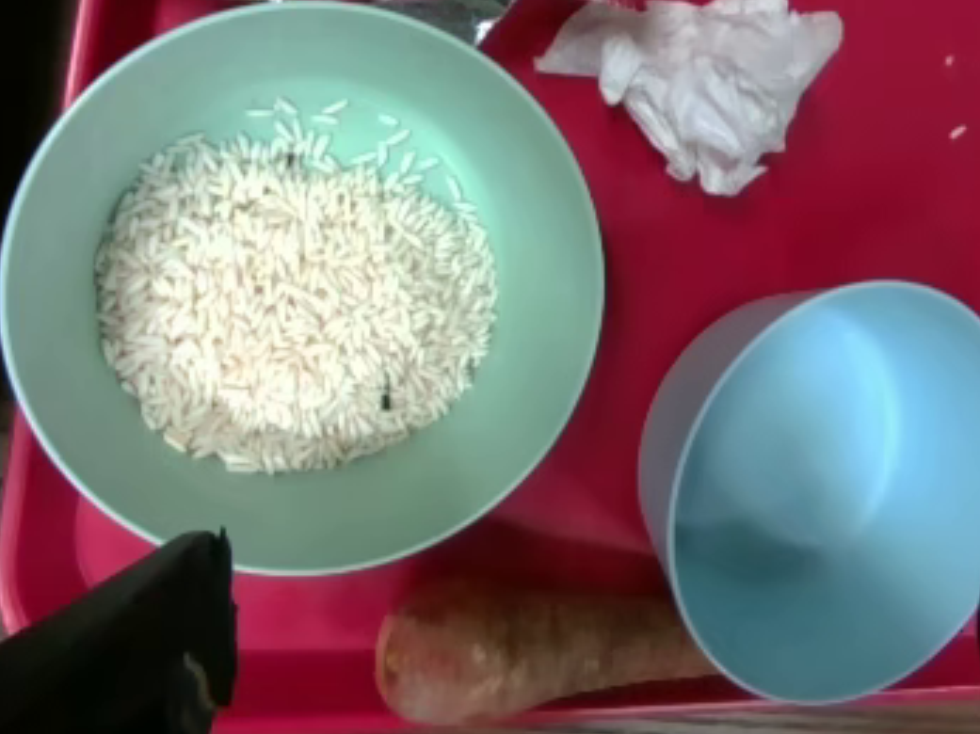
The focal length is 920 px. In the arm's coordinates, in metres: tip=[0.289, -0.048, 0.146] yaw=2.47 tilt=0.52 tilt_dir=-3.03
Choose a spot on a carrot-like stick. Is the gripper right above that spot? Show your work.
Carrot-like stick: pixel (490, 650)
Spot straight below the gripper: (396, 342)
Error right in the picture ≈ 0.019 m
Error up in the picture ≈ -0.075 m
Picture right, in the arm's axes = (cos(yaw), sin(yaw)) = (cos(2.47), sin(2.47)) = (-0.783, 0.622)
Picture up, in the arm's axes = (-sin(yaw), cos(yaw)) = (-0.622, -0.783)
Move = error right × picture right + error up × picture up = 0.019 × (-0.783, 0.622) + (-0.075) × (-0.622, -0.783) = (0.032, 0.071) m
Target = tip + move = (0.289, -0.048) + (0.032, 0.071) = (0.321, 0.023) m
Length of the move = √(0.032² + 0.071²) = 0.078 m
Lined up (within 0.02 m)? 0.078 ≥ 0.02, so no
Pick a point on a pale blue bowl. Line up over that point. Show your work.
Pale blue bowl: pixel (834, 427)
Spot straight below the gripper: (396, 342)
Error right in the picture ≈ 0.141 m
Error up in the picture ≈ -0.040 m
Picture right, in the arm's axes = (cos(yaw), sin(yaw)) = (cos(2.47), sin(2.47)) = (-0.783, 0.622)
Picture up, in the arm's axes = (-sin(yaw), cos(yaw)) = (-0.622, -0.783)
Move = error right × picture right + error up × picture up = 0.141 × (-0.783, 0.622) + (-0.040) × (-0.622, -0.783) = (-0.086, 0.119) m
Target = tip + move = (0.289, -0.048) + (-0.086, 0.119) = (0.203, 0.071) m
Length of the move = √((-0.086)² + 0.119²) = 0.147 m
Lined up to begin with (within 0.02 m)? 0.147 ≥ 0.02, so no
